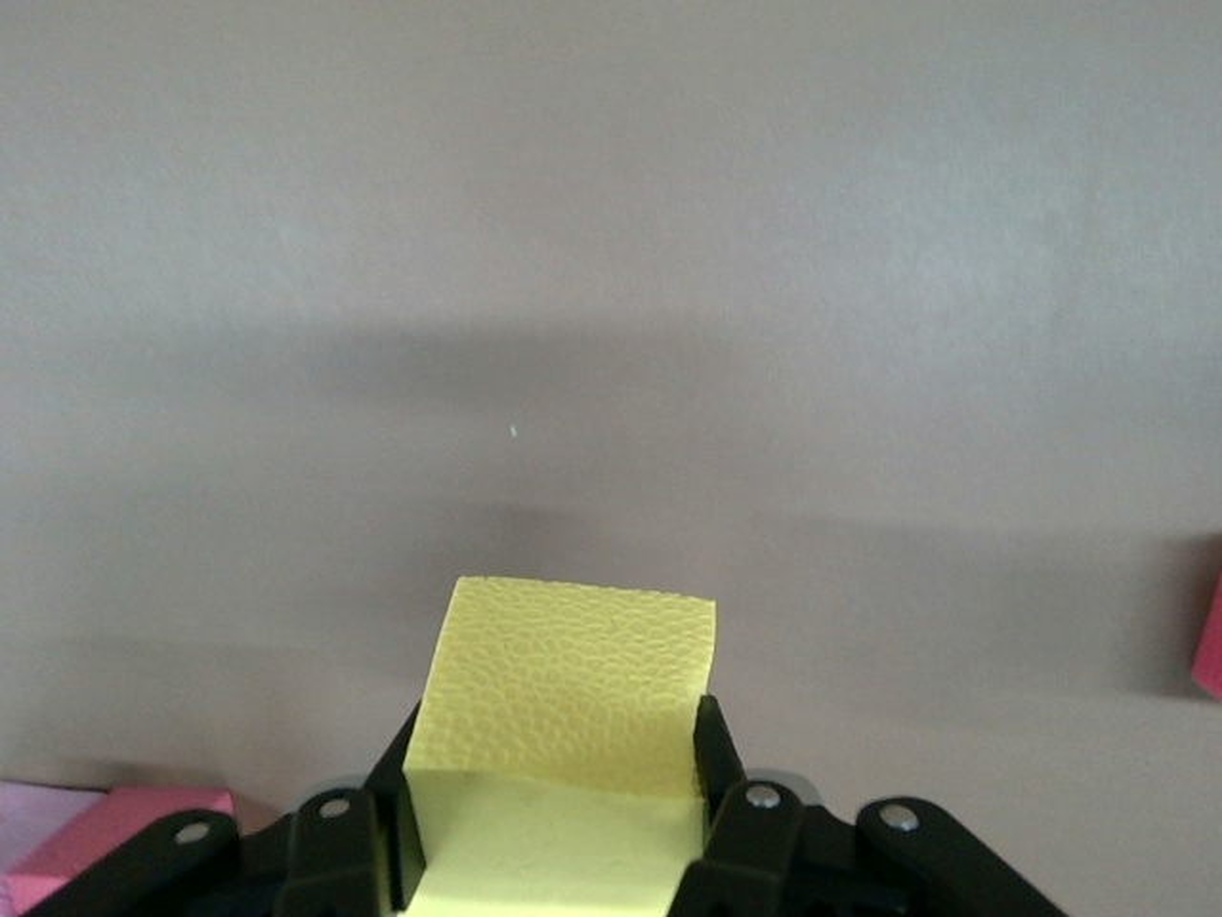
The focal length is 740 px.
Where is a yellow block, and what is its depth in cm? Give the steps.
Location: (548, 763)
Opposite edges: (410, 744), (694, 761)
Size in the image = sqrt((694 - 410)^2 + (761 - 744)^2) = 285 px
True size ≈ 5.0 cm
Distance = focal length * true size / size in the image = 740 * 5.0 / 285 = 13.0 cm
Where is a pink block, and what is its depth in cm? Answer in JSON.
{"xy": [128, 810], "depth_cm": 33.5}
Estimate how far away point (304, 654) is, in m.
0.326
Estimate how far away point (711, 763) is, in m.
0.128
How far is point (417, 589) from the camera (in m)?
0.313
